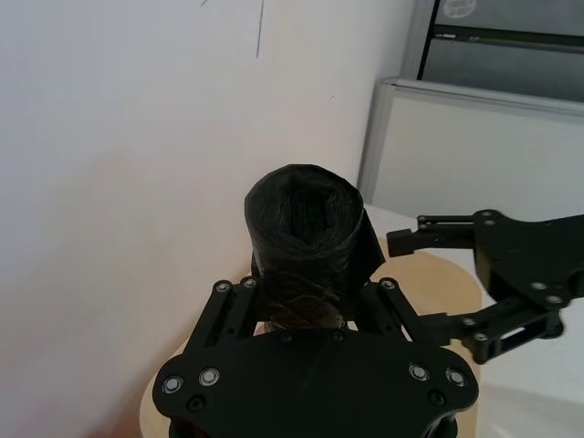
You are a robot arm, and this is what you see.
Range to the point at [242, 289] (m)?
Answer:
0.158
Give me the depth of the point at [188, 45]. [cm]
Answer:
24.3
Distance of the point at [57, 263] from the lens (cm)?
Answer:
20.8
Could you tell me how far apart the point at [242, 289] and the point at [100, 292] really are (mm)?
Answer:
142
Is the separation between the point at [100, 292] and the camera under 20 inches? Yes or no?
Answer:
yes
